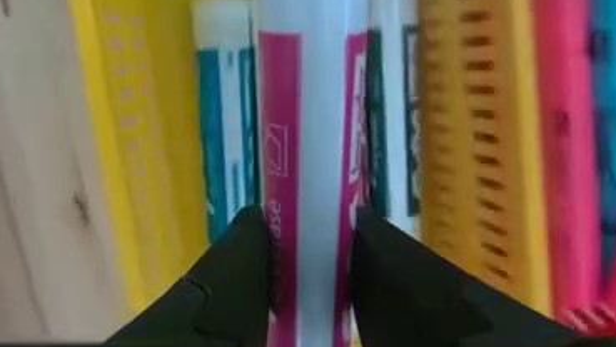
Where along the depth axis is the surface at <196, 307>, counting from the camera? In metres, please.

about 0.066 m

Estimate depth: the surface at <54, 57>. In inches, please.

about 6.6 in

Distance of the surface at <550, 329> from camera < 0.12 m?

yes

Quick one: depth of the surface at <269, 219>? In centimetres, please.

about 9.4 cm

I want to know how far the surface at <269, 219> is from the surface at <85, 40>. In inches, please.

about 2.6 in

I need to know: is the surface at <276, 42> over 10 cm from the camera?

no

